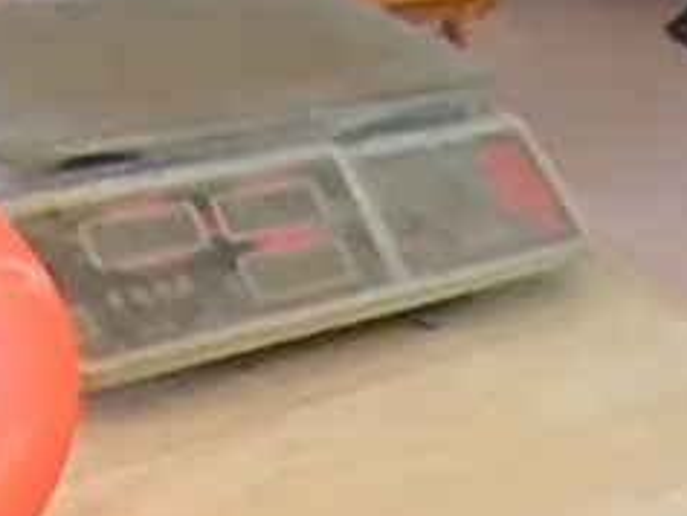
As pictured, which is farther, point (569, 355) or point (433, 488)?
point (569, 355)

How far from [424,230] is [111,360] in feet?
0.701

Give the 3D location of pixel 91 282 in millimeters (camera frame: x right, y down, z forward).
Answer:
(-119, 12, 824)

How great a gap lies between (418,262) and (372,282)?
0.038 meters

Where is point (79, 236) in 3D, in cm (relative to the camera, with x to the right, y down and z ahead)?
(-12.7, -1.0, 83.7)

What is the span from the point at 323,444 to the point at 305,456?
0.48 inches

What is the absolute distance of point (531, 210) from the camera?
99.8cm

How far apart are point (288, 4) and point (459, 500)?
43.7cm

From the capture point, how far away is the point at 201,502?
2.474ft

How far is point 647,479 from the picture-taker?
30.66 inches

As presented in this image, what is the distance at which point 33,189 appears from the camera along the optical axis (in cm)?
84.5

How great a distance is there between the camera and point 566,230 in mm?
1000

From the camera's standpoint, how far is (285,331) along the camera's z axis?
2.858 feet

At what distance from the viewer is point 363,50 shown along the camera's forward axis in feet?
3.340

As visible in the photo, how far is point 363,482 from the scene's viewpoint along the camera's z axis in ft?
2.518

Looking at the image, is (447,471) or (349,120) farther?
(349,120)

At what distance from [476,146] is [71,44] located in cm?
23.9

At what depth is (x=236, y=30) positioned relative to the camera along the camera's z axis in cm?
104.5

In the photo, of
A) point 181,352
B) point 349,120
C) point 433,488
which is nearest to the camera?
point 433,488

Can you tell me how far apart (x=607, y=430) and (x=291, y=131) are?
0.243 m

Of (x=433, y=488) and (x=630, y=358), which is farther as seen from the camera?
(x=630, y=358)

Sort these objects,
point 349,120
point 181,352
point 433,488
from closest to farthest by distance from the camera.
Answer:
point 433,488
point 181,352
point 349,120
